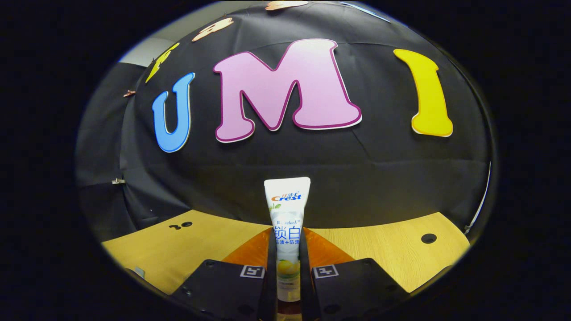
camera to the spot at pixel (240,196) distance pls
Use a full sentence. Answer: The depth at the spot at pixel (240,196) is 42.9cm.
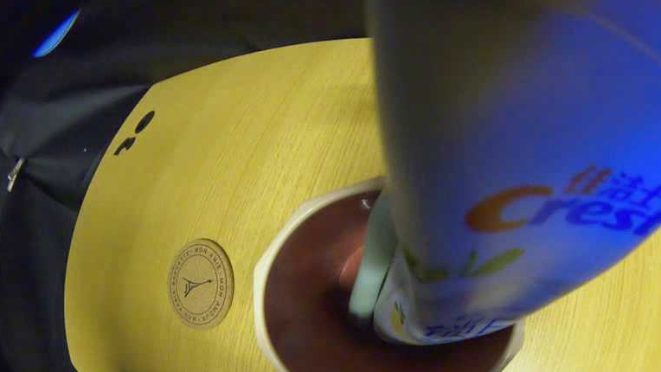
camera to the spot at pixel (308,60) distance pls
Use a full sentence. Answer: The depth at the spot at pixel (308,60) is 33.0cm.
